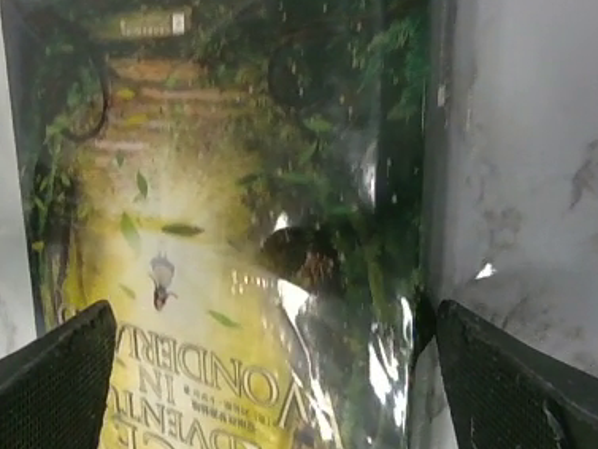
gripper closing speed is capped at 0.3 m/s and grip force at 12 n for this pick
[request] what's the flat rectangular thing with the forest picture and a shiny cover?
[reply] a book in a glossy cover
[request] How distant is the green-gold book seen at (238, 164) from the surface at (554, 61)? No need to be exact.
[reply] They're about 8 cm apart.
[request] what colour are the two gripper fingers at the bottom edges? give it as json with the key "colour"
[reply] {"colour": "black"}
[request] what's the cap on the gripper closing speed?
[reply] 0.3 m/s
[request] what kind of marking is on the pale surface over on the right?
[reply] grey marble-like blotches
